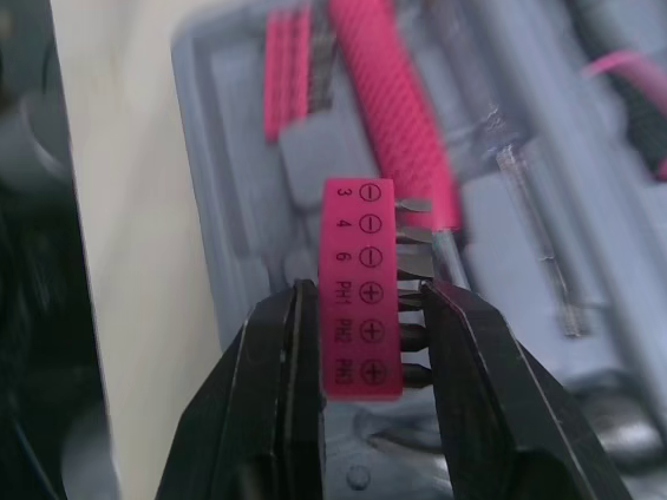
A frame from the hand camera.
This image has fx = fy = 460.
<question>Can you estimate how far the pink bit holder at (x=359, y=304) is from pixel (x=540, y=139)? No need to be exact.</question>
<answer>about 9 centimeters</answer>
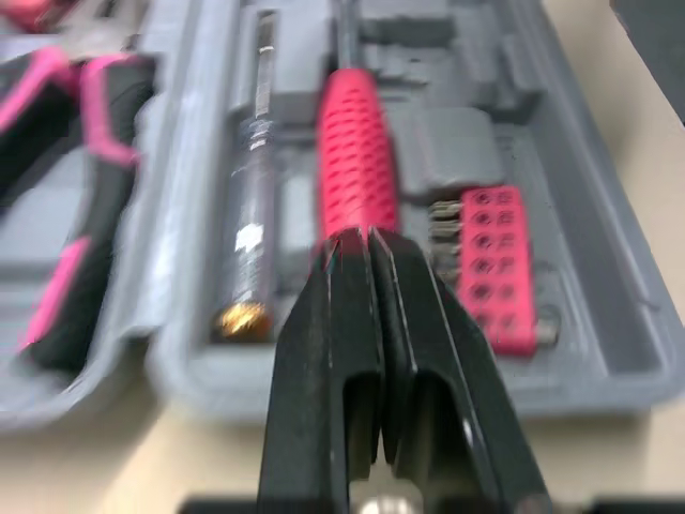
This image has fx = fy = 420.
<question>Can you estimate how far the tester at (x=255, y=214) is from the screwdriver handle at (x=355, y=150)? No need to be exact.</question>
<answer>about 3 centimeters</answer>
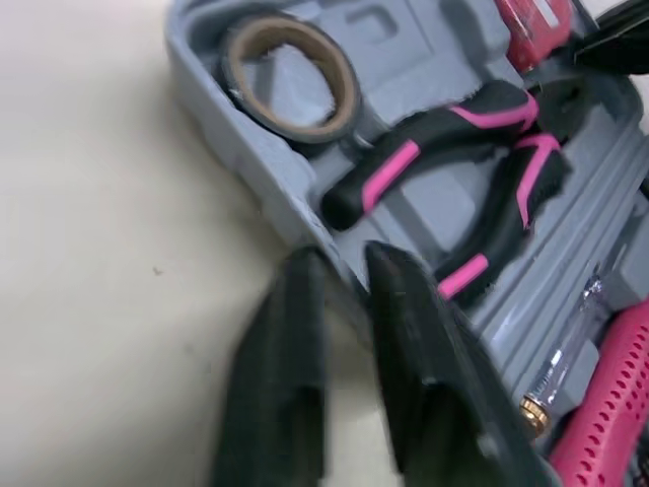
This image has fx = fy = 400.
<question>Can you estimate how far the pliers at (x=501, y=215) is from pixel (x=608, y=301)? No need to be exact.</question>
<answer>about 6 centimeters</answer>
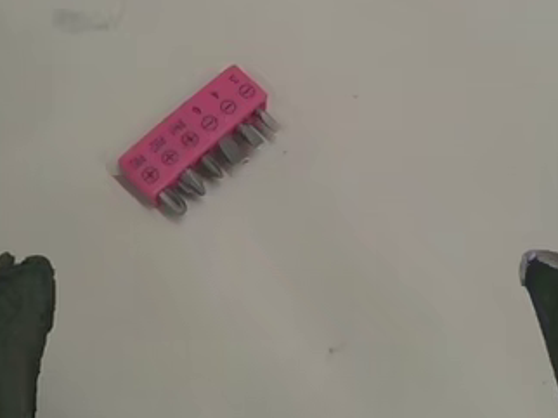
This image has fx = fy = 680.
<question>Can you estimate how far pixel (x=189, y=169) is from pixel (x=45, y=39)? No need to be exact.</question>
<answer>about 6 centimeters</answer>
